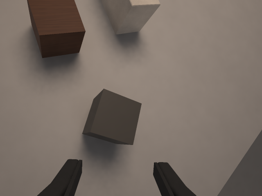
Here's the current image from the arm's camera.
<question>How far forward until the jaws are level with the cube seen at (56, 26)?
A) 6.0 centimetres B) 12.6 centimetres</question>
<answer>A</answer>
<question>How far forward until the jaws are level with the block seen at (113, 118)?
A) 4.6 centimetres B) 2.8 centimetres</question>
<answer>A</answer>
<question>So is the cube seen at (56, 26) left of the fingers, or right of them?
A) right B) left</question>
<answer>B</answer>
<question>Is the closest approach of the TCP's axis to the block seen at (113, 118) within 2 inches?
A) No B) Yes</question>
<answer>B</answer>
